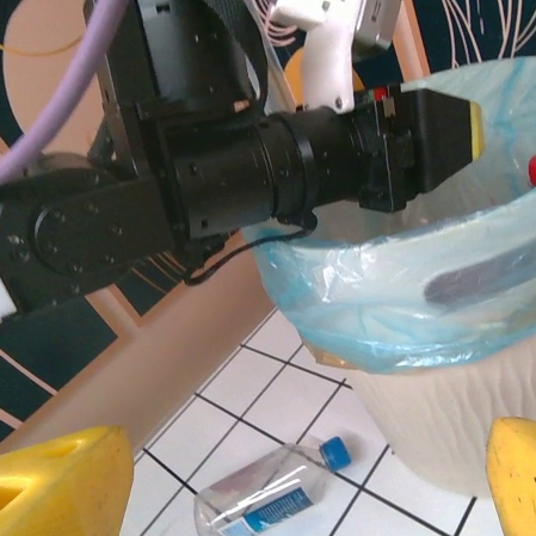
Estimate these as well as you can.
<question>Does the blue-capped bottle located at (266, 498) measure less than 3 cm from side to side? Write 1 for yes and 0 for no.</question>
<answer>0</answer>
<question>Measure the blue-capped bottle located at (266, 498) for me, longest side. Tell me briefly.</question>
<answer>Roughly 16.5 cm.</answer>
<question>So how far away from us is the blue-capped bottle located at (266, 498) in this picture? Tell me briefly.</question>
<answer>Estimated at 45.1 cm.</answer>
